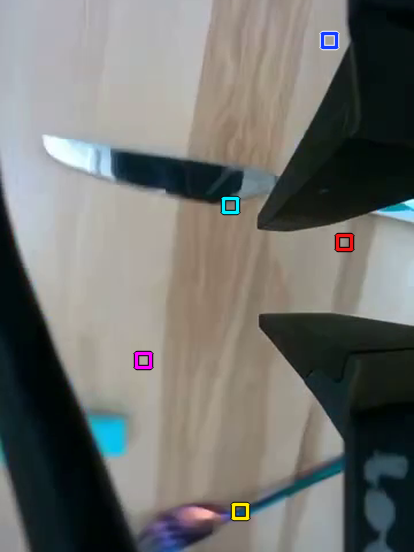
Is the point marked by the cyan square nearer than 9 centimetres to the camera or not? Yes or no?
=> no
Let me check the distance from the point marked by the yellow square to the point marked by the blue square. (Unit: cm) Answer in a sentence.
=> Between the point marked by the yellow square and the point marked by the blue square, the distance is 26.9 centimetres.
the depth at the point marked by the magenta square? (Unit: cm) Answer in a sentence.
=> Judging by eye, the point marked by the magenta square is 20.1 centimetres from the camera.
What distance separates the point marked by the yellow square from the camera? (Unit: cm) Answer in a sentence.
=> The range from the camera to the point marked by the yellow square is 21.2 centimetres.
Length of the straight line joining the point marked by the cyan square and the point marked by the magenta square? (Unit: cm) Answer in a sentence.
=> The straight-line distance between the point marked by the cyan square and the point marked by the magenta square is 9.6 centimetres.
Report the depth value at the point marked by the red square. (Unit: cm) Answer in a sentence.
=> The estimated depth of the point marked by the red square from the camera is 22.2 centimetres.
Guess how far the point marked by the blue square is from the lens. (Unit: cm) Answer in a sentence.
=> The point marked by the blue square lies at roughly 20.5 centimetres from the camera.
